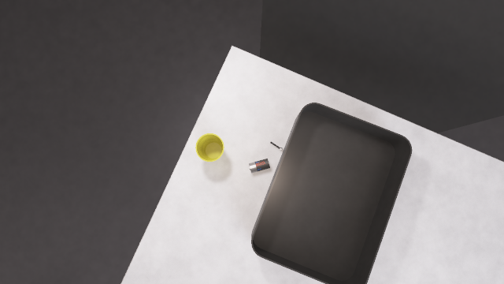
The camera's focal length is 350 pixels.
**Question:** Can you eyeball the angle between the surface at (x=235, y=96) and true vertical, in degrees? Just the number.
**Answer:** 90

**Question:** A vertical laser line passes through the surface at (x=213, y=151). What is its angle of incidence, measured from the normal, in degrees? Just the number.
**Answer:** 0

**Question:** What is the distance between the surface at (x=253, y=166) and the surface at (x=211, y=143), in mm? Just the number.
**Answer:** 128

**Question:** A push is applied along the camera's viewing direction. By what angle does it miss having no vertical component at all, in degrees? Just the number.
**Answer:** 83

